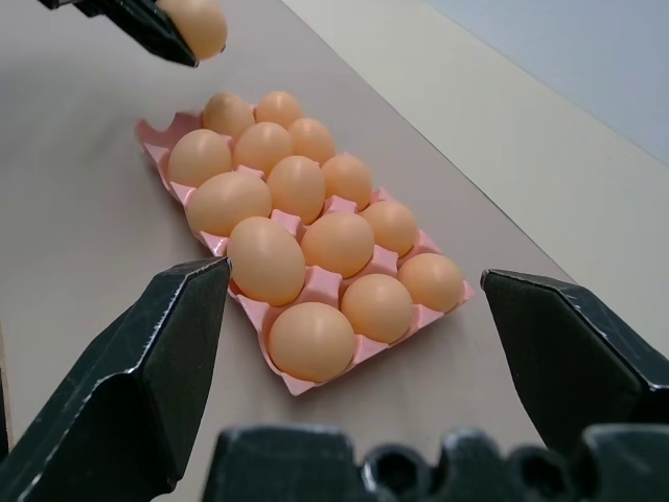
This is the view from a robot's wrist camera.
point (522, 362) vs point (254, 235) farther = point (254, 235)
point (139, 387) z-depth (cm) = 6
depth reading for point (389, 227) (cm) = 26
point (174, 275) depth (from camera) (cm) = 7
